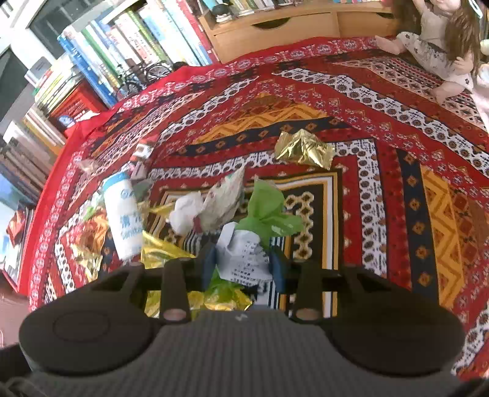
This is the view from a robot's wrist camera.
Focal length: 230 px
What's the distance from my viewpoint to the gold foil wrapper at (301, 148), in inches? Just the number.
9.5
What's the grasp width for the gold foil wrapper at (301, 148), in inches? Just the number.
1.4
